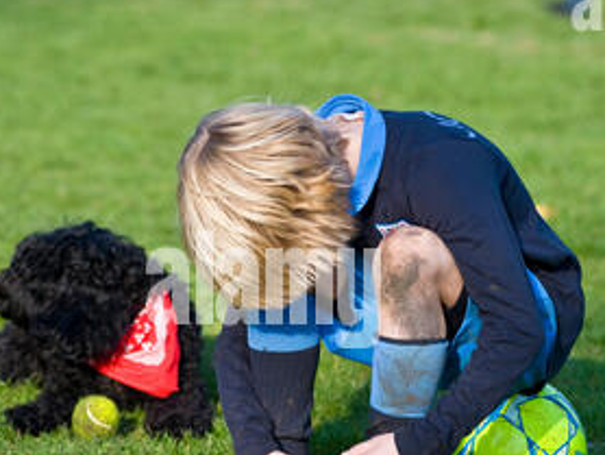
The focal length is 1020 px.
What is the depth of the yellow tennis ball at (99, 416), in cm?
378.1
